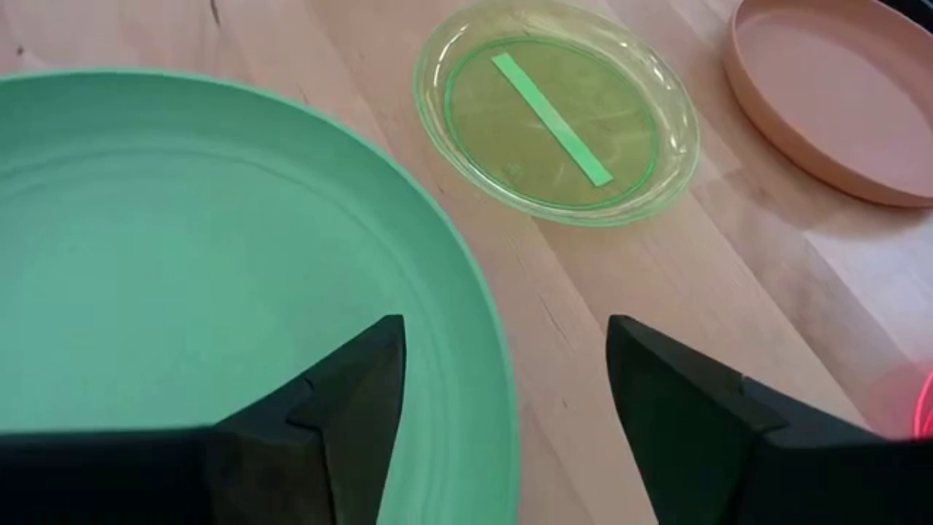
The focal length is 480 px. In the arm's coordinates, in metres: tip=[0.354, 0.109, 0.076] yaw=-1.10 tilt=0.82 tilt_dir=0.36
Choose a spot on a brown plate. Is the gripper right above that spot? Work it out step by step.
Brown plate: at (827, 57)
Spot straight below the gripper: (476, 396)
Offset right in the picture: about 0.260 m
Offset up in the picture: about 0.250 m
Picture right, in the arm's axes = (cos(yaw), sin(yaw)) = (cos(-1.10), sin(-1.10)) = (0.454, -0.891)
Picture up, in the arm's axes = (-sin(yaw), cos(yaw)) = (0.891, 0.454)
Move = offset right * picture right + offset up * picture up = 0.260 * (0.454, -0.891) + 0.250 * (0.891, 0.454) = (0.341, -0.118) m
New position = tip + move = (0.354, 0.109) + (0.341, -0.118) = (0.695, -0.009) m
Distance to move = sqrt(0.341^2 + (-0.118)^2) = 0.361 m
Lined up (within 0.02 m)? 0.361 >= 0.02, so no
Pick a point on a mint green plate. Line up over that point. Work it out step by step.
Mint green plate: at (222, 234)
Spot straight below the gripper: (476, 396)
Offset right in the picture: about -0.102 m
Offset up in the picture: about 0.062 m
Picture right, in the arm's axes = (cos(yaw), sin(yaw)) = (cos(-1.10), sin(-1.10)) = (0.454, -0.891)
Picture up, in the arm's axes = (-sin(yaw), cos(yaw)) = (0.891, 0.454)
Move = offset right * picture right + offset up * picture up = -0.102 * (0.454, -0.891) + 0.062 * (0.891, 0.454) = (0.009, 0.119) m
New position = tip + move = (0.354, 0.109) + (0.009, 0.119) = (0.363, 0.228) m
Distance to move = sqrt(0.009^2 + 0.119^2) = 0.119 m
Already lined up (within 0.02 m)? 0.119 >= 0.02, so no
